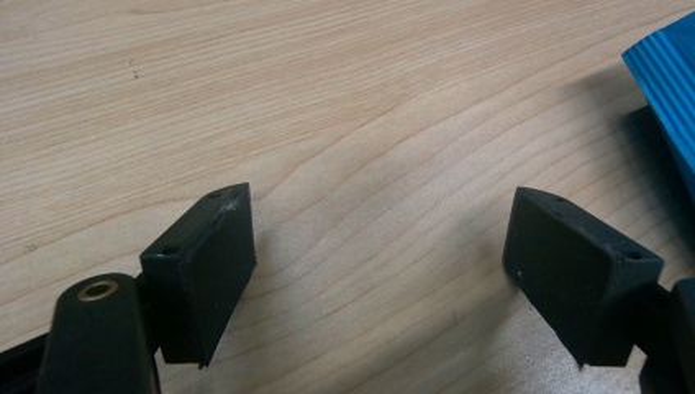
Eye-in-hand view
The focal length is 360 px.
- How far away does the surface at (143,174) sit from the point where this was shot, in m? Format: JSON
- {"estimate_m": 0.115}
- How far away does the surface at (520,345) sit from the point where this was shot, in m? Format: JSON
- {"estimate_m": 0.091}
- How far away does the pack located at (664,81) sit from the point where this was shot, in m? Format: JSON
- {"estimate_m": 0.103}
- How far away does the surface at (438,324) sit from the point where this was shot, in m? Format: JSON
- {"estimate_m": 0.093}
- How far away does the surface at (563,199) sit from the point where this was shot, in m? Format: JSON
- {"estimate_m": 0.080}
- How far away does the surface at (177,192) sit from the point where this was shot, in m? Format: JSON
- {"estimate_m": 0.112}
